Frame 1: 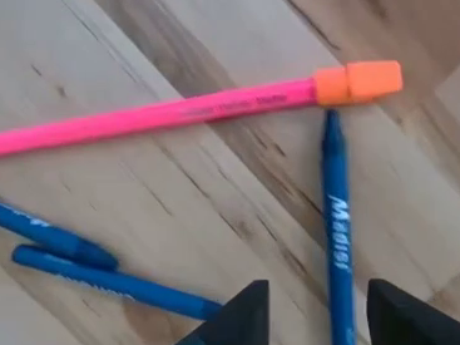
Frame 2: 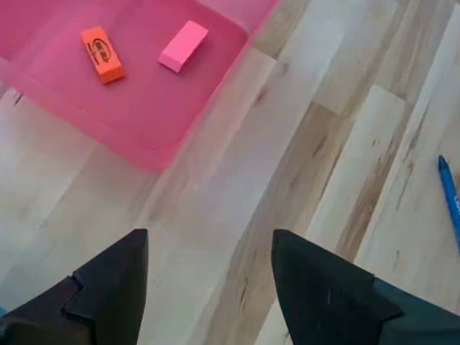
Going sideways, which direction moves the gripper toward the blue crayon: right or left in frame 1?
left
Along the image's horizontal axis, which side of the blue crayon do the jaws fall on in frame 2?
left
